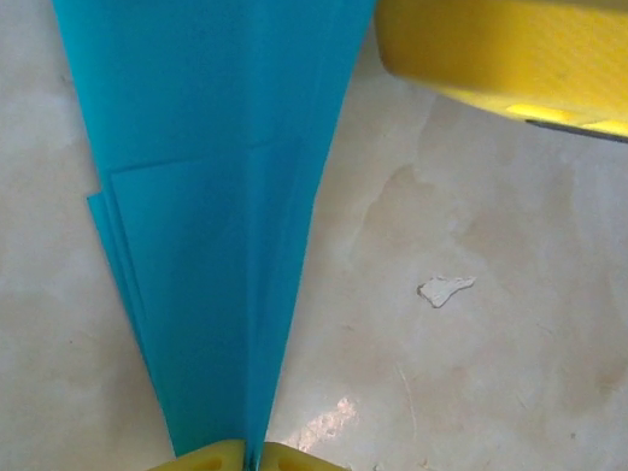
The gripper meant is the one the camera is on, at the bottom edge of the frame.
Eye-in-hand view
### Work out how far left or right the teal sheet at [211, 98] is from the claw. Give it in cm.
0.8cm left

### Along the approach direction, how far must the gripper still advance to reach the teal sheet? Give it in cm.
about 3.2cm

